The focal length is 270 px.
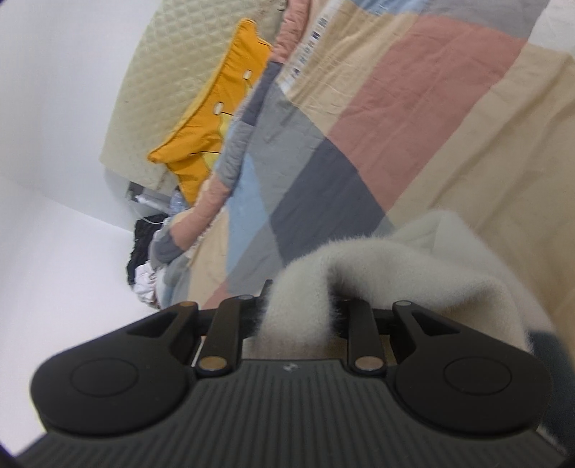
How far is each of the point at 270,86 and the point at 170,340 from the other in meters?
0.598

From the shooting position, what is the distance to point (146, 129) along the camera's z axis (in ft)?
3.177

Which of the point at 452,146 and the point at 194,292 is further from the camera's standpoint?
the point at 194,292

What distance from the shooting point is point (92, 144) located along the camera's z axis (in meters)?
1.045

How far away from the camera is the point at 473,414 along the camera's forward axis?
32 mm

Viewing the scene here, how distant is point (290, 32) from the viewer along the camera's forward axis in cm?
50.5

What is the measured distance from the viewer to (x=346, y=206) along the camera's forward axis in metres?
0.290

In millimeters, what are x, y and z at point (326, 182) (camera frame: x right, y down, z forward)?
(44, -52, 339)

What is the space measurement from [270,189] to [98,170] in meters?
1.239

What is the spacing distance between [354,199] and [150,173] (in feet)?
3.731

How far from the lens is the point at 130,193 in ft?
4.198

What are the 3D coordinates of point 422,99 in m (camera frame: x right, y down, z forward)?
(0.138, -0.131, 0.237)

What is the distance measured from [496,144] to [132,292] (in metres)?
1.576

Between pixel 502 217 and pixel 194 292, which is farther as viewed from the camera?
pixel 194 292

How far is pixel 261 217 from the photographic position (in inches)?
18.78

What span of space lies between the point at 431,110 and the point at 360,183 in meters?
0.112

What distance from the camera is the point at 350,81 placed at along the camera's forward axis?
1.180ft

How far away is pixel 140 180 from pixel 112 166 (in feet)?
0.574

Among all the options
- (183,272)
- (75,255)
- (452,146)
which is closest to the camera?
(452,146)

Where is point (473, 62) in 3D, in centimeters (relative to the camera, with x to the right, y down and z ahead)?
(18.3, -16.2, 18.6)

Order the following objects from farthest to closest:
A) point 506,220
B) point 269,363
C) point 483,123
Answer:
point 483,123 → point 506,220 → point 269,363

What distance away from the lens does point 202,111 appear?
83.9 cm

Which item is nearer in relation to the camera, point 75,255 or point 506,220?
point 506,220
